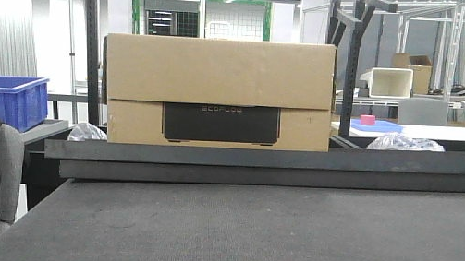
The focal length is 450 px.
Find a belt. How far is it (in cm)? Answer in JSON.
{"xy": [307, 239], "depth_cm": 64.2}
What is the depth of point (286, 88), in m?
0.942
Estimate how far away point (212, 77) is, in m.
0.928
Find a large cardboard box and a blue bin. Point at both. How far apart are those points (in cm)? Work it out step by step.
Large cardboard box: pixel (219, 93), depth ~ 93.5 cm
Blue bin: pixel (3, 97), depth ~ 147.6 cm
Gap in the image plane ~ 70.5 cm
Depth gap = 147.6 - 93.5 = 54.1 cm
Total distance = sqrt(gap in the image plane**2 + depth gap**2) = sqrt(70.5**2 + 54.1**2) = 88.9 cm
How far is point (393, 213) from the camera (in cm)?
77.6
